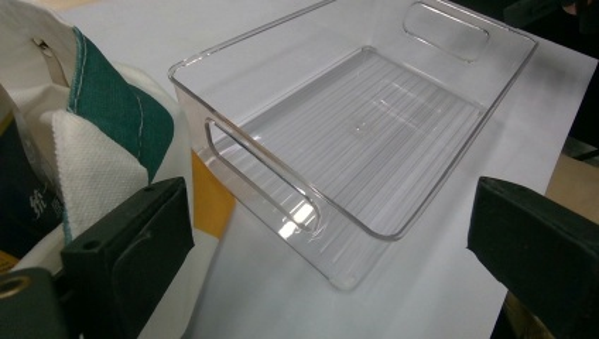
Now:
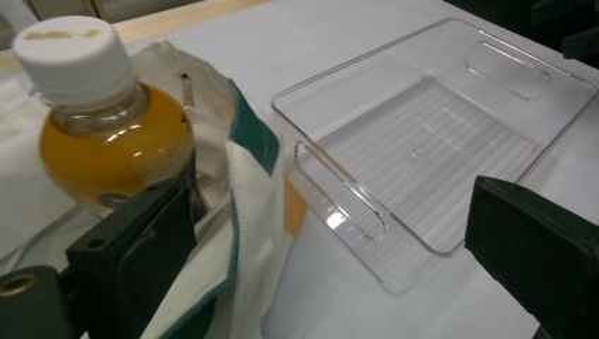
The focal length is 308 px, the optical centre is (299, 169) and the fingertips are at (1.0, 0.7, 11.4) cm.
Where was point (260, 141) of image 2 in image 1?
[131, 115]
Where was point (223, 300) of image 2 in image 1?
out of view
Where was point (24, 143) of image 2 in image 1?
out of view
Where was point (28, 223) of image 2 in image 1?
out of view
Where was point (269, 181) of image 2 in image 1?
[133, 165]
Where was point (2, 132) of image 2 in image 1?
out of view
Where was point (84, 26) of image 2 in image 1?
out of view
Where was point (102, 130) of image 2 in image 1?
out of view
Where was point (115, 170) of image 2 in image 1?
out of view
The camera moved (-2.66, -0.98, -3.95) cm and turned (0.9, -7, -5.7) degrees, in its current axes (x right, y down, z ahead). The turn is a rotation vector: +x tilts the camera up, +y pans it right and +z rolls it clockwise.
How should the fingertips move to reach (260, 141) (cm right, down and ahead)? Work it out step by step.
Same point in image 1: (131, 115)
Lens distortion: small
Corrected for the turn = (131, 115) rotated by (-0.9, 7, 5.7) degrees = (183, 109)
Disparity in x = 183 - 260 = -77 px
Pixels from centre = 183 - 299 = -116 px
Depth = (focal length * move right - pixels from centre * move ahead) / disparity = (308 * (-2.66) - (-116) * (-3.95)) / (-77) = (-819.28 - 458.2) / (-77) = -1277.48 / (-77) = 16.6 cm
Right of the camera = (x - centre x) * depth / focal length = (260 - 299) * 16.6 / 308 = -2.1 cm
Down from the camera = (y - centre y) * depth / focal length = (141 - 169) * 16.6 / 308 = -1.5 cm
From the fingertips = (right, down, depth) - fingertips = (-2.1, -1.5, 16.6) - (1.0, 0.7, 11.4) = (-3.1, -2.2, 5.2) cm
Between the fingers? no
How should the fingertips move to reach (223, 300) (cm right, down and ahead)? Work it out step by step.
Same point in image 1: out of view, so can't triangulate
Depth by eye: about 13.1 cm
Right of the camera = (x - centre x) * depth / focal length = (223 - 299) * 13.1 / 308 = -3.2 cm
Down from the camera = (y - centre y) * depth / focal length = (300 - 169) * 13.1 / 308 = 5.6 cm
From the fingertips = (right, down, depth) - fingertips = (-3.2, 5.6, 13.1) - (1.0, 0.7, 11.4) = (-4.2, 4.9, 1.7) cm
Between the fingers? no
